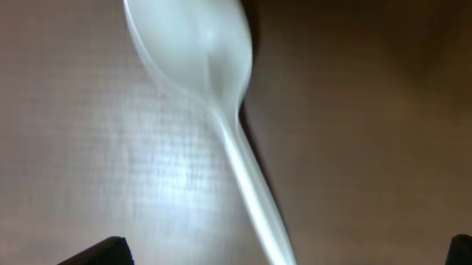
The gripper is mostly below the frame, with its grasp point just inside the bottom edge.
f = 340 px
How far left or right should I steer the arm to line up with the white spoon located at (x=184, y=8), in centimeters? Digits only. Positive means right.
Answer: -3.5
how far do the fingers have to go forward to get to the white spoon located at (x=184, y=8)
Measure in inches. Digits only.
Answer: 2.2
